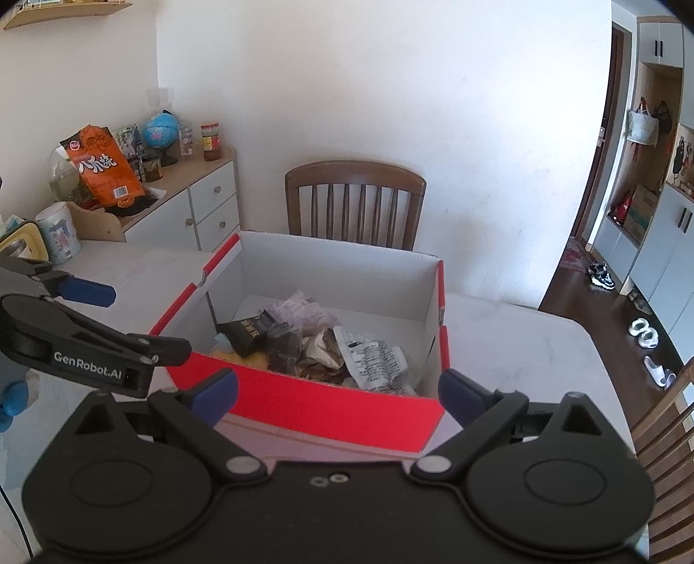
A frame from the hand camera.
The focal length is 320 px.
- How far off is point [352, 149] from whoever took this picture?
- 101.0 centimeters
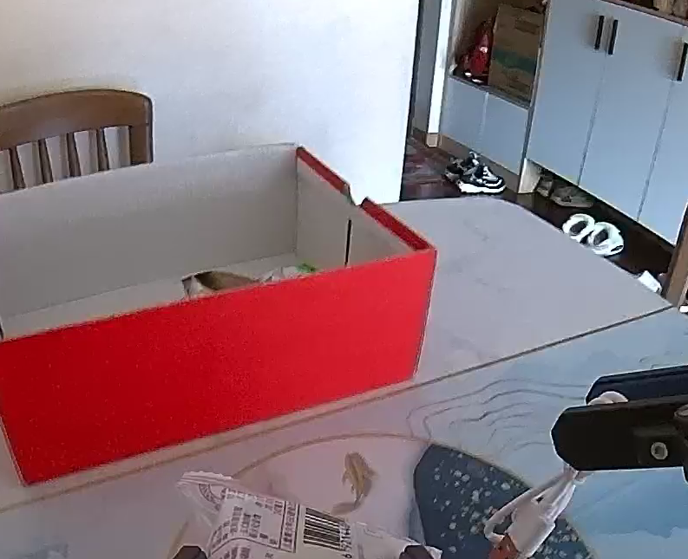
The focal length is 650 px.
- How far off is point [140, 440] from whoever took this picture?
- 37.5 centimeters
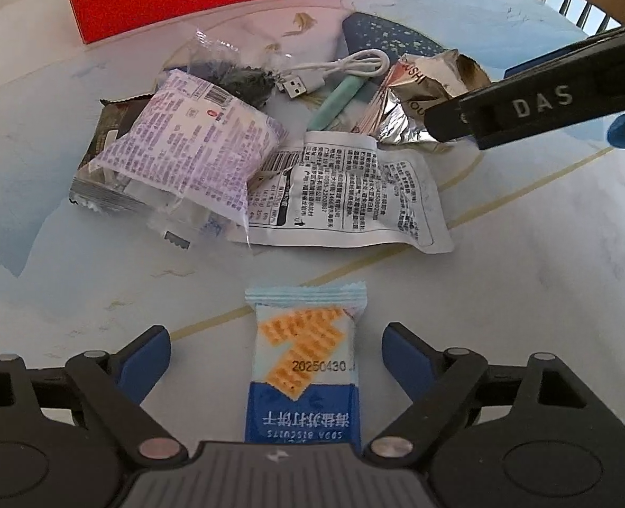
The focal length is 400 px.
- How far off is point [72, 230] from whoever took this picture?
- 18.6 centimeters
